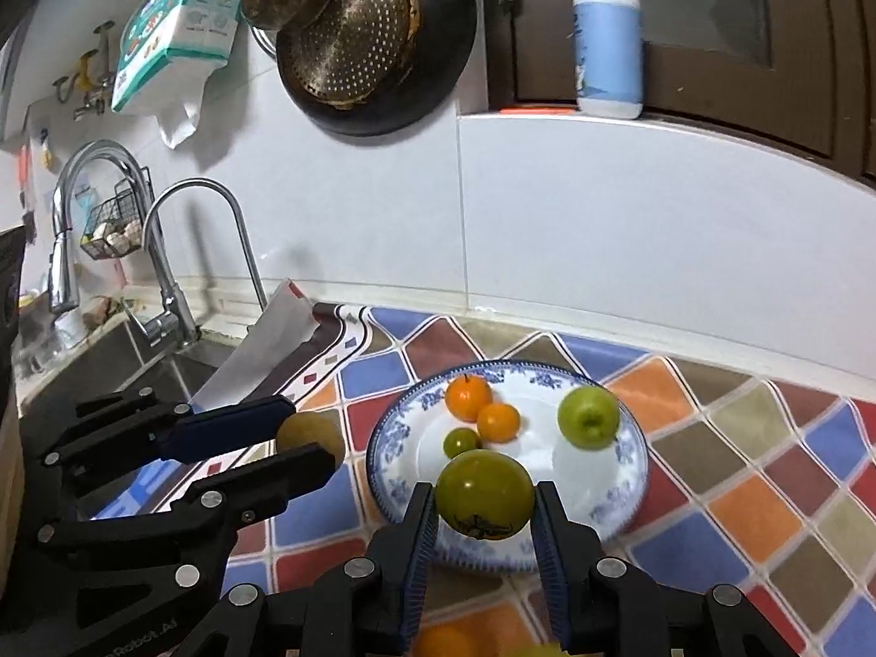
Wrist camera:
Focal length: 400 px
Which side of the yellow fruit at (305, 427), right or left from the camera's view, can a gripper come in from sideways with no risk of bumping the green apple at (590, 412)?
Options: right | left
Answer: left
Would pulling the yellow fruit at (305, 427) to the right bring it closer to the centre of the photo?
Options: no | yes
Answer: yes
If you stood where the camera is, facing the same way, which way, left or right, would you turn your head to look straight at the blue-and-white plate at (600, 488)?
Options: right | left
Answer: right
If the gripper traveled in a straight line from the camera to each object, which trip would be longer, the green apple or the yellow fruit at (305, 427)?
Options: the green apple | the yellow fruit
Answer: the green apple
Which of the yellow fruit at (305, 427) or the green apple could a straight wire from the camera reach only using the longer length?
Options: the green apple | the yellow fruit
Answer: the green apple
